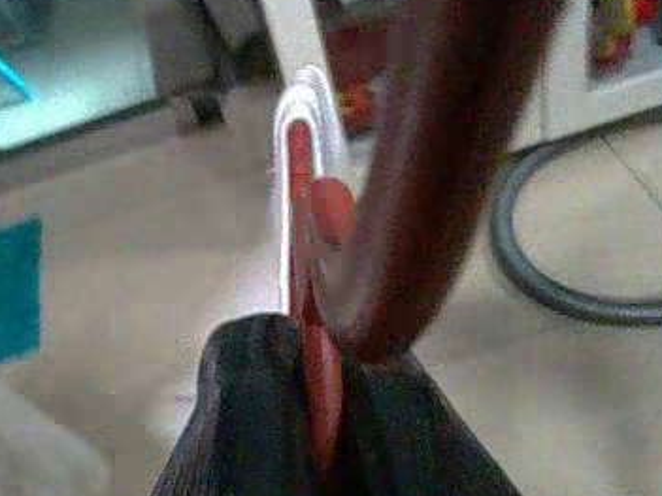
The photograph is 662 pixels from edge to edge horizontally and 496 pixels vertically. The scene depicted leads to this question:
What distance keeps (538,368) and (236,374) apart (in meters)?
0.93

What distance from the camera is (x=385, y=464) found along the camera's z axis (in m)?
0.07

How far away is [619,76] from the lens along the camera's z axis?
1097 mm

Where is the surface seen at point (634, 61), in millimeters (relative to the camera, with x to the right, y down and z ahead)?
(412, -255, 1109)

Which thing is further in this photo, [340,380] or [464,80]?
[340,380]

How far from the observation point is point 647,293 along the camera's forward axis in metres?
0.98

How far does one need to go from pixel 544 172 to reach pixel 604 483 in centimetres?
47.7

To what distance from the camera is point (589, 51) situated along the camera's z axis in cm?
106.1

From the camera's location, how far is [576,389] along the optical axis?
92.6cm

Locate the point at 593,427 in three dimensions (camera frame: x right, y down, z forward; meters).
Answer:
(0.291, 0.203, 0.890)

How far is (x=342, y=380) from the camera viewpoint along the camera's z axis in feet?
0.25

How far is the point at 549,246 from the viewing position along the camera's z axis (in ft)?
3.50

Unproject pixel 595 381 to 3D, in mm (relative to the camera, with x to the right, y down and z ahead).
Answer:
(305, 157, 926)

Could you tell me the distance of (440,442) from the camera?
68 mm

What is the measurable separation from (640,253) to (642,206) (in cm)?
8.2

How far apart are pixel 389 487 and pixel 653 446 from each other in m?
0.89

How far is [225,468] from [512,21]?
0.135 ft

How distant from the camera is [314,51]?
1.00 metres

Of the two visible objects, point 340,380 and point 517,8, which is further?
point 340,380

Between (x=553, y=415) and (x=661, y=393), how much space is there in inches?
4.62
